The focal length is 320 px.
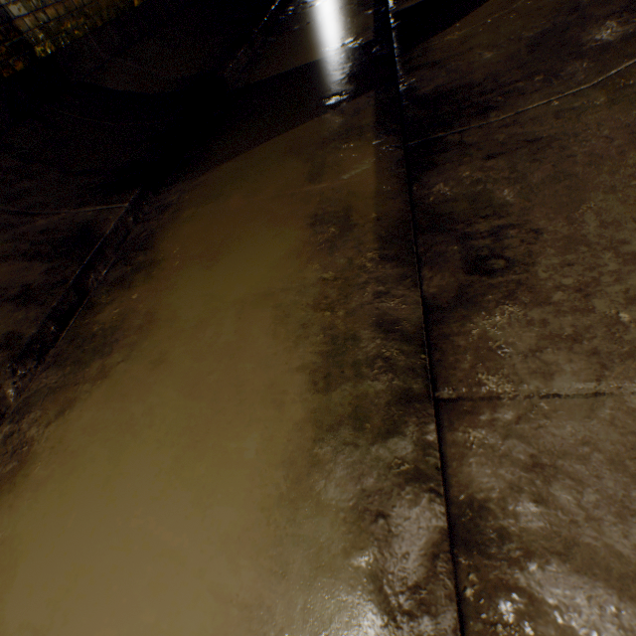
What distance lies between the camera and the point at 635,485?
57 centimetres

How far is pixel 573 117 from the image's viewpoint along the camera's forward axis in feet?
3.91

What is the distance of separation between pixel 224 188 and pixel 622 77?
1.91 m

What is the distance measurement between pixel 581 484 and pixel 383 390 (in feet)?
1.56

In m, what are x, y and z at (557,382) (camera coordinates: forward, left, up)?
(0.71, -0.54, -0.14)

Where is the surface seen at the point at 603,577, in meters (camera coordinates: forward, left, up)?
(0.52, -0.47, -0.42)

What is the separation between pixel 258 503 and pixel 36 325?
4.38ft

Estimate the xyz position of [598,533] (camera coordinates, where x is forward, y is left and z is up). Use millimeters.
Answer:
(552, -487, -373)

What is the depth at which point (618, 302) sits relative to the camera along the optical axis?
0.76 m

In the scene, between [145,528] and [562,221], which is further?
[562,221]

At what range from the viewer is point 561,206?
0.99 meters

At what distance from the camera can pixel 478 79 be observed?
165 centimetres

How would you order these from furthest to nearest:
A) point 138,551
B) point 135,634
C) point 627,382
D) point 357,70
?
point 357,70, point 138,551, point 135,634, point 627,382

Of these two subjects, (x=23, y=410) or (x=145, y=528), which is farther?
(x=23, y=410)

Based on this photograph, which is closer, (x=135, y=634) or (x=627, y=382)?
(x=627, y=382)

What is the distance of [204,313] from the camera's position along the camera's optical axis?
1361mm

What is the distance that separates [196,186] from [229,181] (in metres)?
0.26

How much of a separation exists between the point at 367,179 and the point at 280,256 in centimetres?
64

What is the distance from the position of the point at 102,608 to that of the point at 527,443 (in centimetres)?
110

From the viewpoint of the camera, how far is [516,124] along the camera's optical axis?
1312 millimetres

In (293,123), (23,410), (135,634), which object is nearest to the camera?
(135,634)

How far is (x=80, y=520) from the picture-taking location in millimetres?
958

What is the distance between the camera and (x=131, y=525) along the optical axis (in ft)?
2.98
